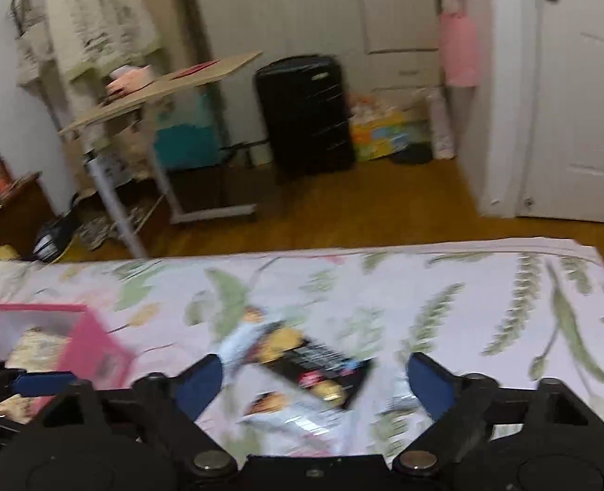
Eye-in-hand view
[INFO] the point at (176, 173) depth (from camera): 58.9 inches
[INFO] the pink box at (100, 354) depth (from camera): 13.5 inches
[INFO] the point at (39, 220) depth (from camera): 45.3 inches
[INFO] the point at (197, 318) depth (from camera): 17.0 inches
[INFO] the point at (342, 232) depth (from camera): 49.1 inches
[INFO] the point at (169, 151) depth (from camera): 55.5 inches
